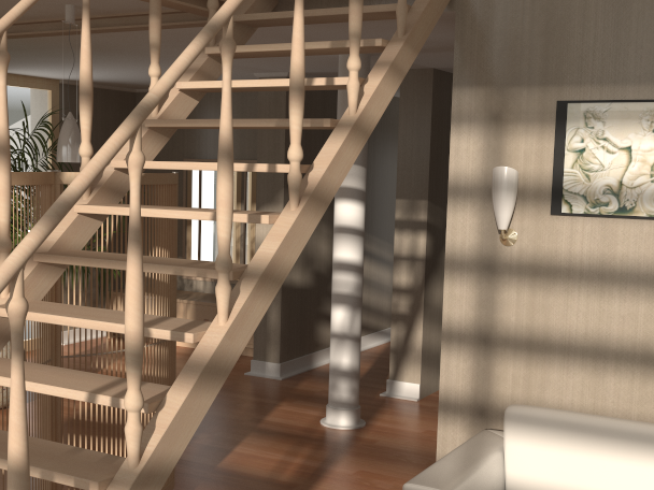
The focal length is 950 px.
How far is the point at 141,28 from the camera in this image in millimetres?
5105

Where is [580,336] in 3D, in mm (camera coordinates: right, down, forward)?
(1097, 400, 4180)

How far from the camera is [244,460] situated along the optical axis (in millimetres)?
5426

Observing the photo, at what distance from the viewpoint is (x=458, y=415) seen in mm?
4462

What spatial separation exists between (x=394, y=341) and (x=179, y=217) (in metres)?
3.97

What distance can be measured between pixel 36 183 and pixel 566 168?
2211mm

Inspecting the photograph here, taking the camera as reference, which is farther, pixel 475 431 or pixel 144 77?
pixel 144 77

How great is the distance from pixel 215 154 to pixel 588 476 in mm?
5959

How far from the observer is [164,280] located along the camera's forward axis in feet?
14.4

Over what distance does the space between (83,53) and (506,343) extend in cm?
222

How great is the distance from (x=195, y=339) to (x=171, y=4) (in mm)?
2049

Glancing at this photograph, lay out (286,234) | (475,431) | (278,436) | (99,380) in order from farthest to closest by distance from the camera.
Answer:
(278,436), (475,431), (286,234), (99,380)

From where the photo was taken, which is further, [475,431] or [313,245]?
[313,245]

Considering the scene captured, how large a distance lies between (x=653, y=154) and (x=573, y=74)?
48 centimetres

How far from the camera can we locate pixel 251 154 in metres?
8.82

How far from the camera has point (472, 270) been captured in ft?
14.4

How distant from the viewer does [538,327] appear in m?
4.27

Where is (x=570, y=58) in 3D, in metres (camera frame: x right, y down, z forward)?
(1.03, -0.79, 4.14)

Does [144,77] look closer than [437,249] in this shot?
No

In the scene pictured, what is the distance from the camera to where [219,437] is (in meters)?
5.86

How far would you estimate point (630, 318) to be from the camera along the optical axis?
408 centimetres

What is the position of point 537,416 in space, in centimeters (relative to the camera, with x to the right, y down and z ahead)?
(84, 69, 385)

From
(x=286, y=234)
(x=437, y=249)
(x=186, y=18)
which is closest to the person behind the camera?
(x=286, y=234)
